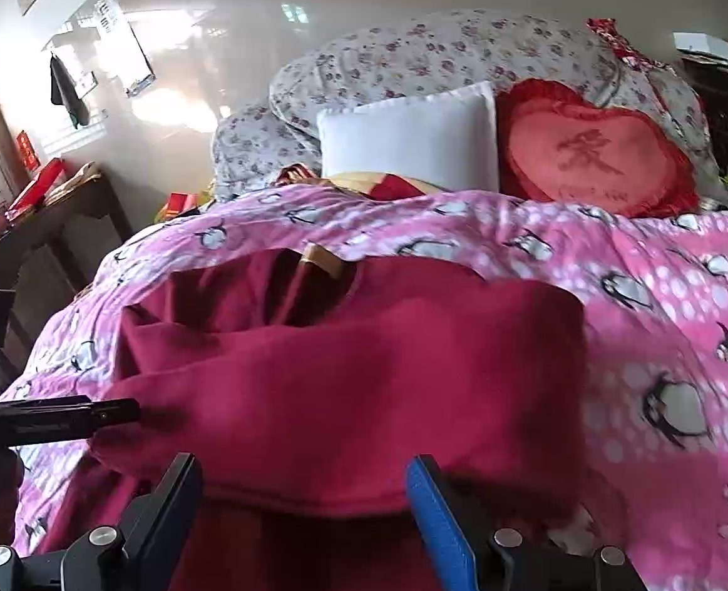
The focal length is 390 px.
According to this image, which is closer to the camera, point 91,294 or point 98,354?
point 98,354

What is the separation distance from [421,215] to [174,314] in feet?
0.947

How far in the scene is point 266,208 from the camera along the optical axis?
0.514m

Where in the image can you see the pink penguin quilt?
(686,316)

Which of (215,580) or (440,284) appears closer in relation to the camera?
(215,580)

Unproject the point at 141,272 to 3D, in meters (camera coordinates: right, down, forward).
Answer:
(-0.274, -0.037, 0.424)

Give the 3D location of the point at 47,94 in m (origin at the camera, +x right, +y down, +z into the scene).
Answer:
(-1.613, -1.222, 1.351)

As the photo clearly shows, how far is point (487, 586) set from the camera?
59 millimetres

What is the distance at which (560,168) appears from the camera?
2.048 ft

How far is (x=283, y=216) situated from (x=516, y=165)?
49.0cm

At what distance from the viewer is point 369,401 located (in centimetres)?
18.7

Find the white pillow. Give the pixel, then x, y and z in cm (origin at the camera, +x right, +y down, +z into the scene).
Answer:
[410, 134], at (10.1, -32.0, 71.6)

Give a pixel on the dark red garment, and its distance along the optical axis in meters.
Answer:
(342, 378), 0.199 meters

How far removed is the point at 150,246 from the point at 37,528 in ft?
1.324

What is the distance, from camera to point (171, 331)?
298 millimetres

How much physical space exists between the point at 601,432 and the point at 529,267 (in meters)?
0.176

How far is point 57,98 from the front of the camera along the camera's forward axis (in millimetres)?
1303

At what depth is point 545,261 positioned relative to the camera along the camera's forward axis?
337 mm

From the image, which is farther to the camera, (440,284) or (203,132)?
(203,132)

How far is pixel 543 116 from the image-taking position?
0.674m
